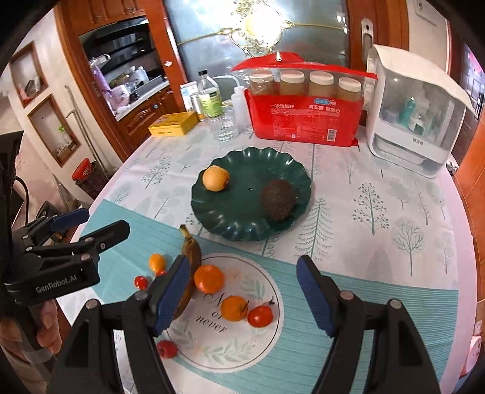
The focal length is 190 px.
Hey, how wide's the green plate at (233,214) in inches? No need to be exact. I'd say 9 inches.
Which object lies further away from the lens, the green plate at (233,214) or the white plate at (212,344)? That would be the green plate.
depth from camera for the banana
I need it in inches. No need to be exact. About 11 inches from the camera.
